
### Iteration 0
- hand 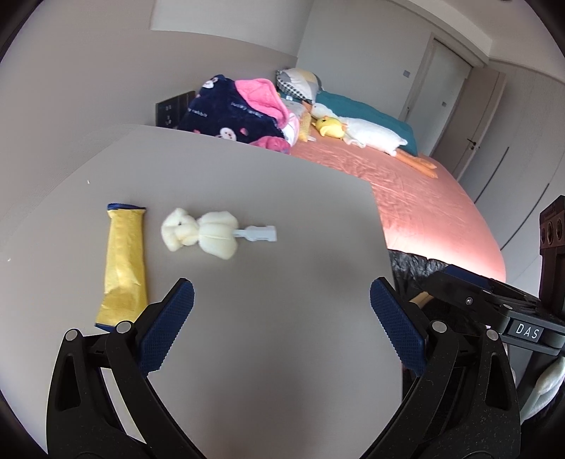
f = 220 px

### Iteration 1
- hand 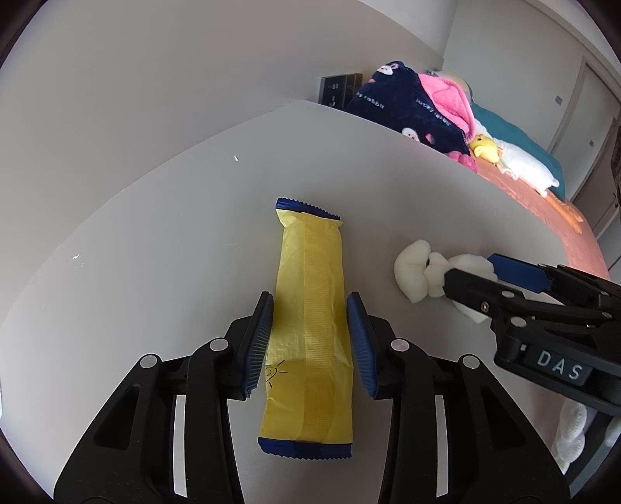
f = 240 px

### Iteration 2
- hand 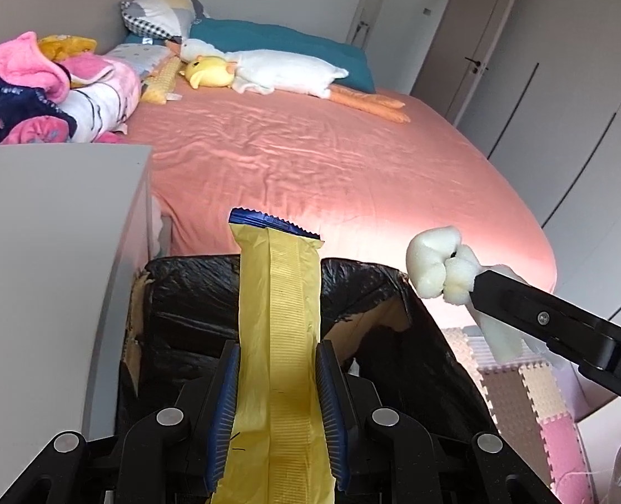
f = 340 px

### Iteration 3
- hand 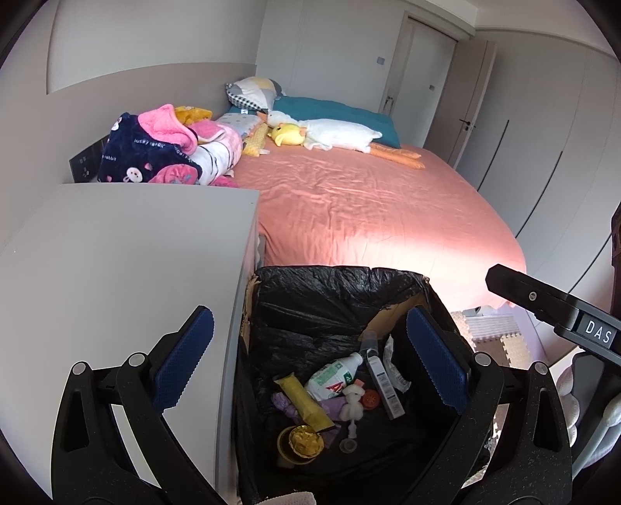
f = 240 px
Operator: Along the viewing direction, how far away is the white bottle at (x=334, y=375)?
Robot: roughly 416 mm
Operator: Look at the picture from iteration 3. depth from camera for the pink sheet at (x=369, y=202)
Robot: roughly 1004 mm
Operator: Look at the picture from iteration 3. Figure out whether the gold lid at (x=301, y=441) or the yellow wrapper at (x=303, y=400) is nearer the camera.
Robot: the gold lid
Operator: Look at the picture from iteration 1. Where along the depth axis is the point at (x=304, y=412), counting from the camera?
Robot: roughly 84 mm
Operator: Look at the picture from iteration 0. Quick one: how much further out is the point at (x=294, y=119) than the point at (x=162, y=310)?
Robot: roughly 802 mm
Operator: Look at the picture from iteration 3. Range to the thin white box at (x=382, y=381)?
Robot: roughly 421 mm
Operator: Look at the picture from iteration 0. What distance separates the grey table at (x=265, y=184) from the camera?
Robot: roughly 300 mm
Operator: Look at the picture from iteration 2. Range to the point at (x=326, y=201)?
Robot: roughly 880 mm
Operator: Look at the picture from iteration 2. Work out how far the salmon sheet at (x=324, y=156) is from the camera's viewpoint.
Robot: roughly 1050 mm
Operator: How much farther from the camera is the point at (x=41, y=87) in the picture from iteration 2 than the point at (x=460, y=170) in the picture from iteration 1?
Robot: 99 mm
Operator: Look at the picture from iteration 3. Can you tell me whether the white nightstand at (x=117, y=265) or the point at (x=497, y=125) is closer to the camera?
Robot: the white nightstand at (x=117, y=265)
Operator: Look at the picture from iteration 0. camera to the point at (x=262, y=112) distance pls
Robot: roughly 494 mm
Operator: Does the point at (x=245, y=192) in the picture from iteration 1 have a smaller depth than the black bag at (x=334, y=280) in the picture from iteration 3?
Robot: yep
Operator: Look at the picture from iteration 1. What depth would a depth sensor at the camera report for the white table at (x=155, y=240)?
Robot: roughly 146 mm
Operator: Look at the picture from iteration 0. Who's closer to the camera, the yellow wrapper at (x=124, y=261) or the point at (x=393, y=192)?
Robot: the yellow wrapper at (x=124, y=261)
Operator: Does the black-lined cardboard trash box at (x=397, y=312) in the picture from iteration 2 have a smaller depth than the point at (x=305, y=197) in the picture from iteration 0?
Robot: nope
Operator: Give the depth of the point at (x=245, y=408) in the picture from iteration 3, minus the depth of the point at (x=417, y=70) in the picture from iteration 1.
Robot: -697 mm
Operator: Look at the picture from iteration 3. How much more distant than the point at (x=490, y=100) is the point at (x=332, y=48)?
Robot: roughly 362 mm
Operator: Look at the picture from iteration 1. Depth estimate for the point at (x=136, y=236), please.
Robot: roughly 145 mm
